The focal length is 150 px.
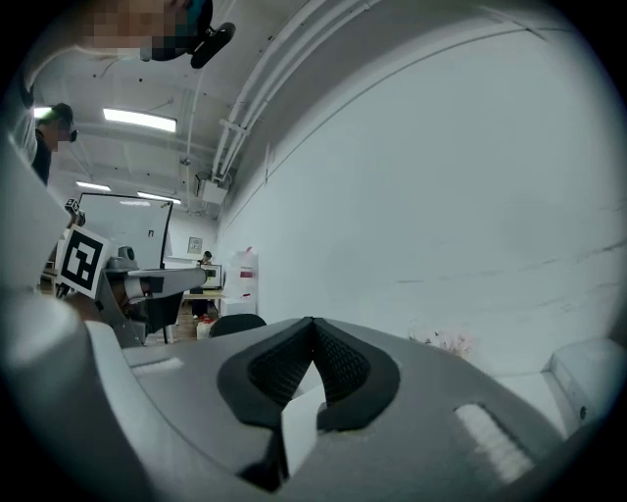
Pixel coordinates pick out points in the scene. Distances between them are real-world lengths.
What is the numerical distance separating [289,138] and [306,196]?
886 mm

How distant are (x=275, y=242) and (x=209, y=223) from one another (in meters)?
4.875

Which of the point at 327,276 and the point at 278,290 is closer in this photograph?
the point at 327,276

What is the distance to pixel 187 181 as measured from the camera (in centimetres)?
261.0

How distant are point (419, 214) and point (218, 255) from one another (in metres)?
4.377

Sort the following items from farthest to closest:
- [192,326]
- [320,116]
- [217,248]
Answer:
1. [217,248]
2. [192,326]
3. [320,116]

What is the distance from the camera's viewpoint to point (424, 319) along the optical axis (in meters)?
0.371

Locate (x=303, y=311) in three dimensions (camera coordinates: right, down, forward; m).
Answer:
(-0.064, 0.356, 0.790)

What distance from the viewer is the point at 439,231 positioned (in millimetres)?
374

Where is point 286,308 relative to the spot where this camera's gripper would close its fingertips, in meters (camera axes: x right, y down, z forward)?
(-0.175, 0.339, 0.803)

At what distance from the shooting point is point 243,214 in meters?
1.998

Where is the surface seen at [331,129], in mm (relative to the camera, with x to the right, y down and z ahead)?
(107, -745, 793)

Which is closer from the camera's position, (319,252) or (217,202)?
(319,252)

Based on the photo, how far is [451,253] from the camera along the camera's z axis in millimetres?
343

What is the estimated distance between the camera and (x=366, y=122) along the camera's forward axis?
1.967 feet

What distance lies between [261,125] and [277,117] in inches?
18.69

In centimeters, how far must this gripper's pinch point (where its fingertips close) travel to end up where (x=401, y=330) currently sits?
48.3

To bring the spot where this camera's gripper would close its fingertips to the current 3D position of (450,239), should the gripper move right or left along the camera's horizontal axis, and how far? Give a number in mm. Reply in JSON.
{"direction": "right", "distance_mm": 407}

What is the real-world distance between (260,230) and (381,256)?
120.4cm

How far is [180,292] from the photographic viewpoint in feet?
0.481

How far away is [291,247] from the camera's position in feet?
3.134

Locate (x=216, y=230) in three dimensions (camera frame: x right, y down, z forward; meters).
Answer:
(-3.473, -0.588, 4.655)

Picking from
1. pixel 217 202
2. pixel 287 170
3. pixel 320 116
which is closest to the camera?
pixel 320 116

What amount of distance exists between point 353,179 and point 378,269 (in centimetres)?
41.6

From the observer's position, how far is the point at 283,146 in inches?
53.25

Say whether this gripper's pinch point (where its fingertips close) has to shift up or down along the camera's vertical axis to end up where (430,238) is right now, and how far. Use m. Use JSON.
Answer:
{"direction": "up", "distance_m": 0.080}

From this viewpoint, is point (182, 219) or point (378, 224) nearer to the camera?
point (378, 224)
